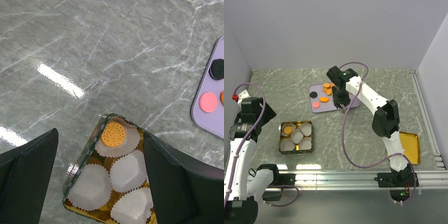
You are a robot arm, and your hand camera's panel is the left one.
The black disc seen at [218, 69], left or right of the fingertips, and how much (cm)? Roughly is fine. 25 to the right
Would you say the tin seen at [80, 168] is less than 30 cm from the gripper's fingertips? yes
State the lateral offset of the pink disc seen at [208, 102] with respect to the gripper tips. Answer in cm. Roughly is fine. 23 to the right
